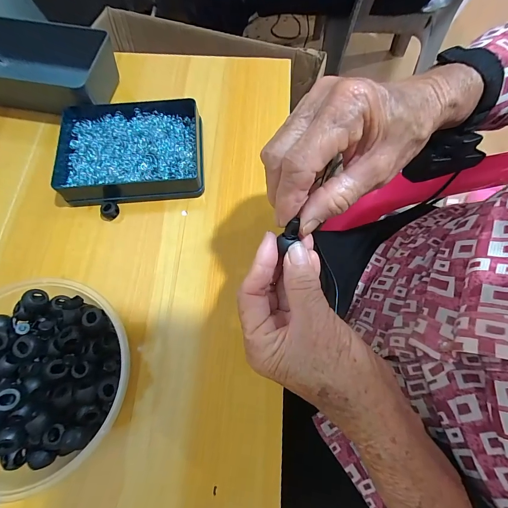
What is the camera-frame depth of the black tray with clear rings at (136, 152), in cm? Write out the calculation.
Edges: (55, 158), (202, 147)
Real span across the view ≈ 16.2 cm
Span in the image = √((202 − 55)² + (158 − 147)²) = 147 px
Focal length ≈ 290 px
Depth = focal length × real span ÷ span in the image = 290 × 16.2 ÷ 147 = 32.0 cm
